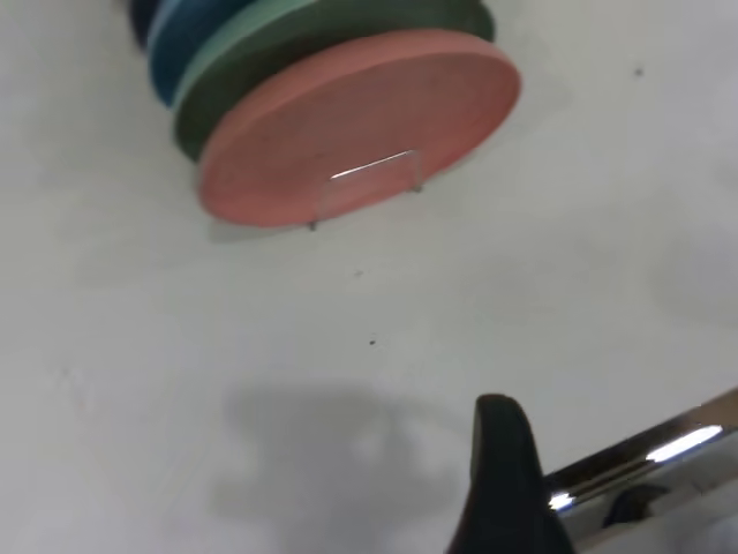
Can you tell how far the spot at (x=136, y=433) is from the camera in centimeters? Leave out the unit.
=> 49.3
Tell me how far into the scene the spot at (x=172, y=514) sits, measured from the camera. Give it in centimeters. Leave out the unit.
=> 48.8
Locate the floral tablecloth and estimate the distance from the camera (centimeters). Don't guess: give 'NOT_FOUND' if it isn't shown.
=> NOT_FOUND
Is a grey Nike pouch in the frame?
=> No
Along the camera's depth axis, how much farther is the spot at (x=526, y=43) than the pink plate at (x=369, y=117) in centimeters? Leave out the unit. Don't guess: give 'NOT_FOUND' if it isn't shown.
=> 15.7
